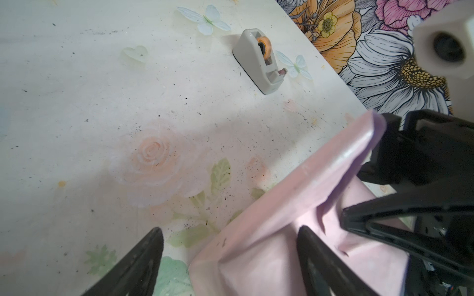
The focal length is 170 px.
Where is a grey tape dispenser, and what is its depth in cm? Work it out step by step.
Location: (259, 60)
Endpoints: (241, 34), (280, 85)
Span in the image = √((280 - 241)² + (85 - 34)²) = 64 px
Physical span ≈ 12.0 cm
Distance from the camera = focal length · physical span / span in the image = 170 · 12.0 / 64 = 31.9 cm
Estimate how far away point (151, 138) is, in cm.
21.8
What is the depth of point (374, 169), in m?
0.164
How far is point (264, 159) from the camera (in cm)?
27.4
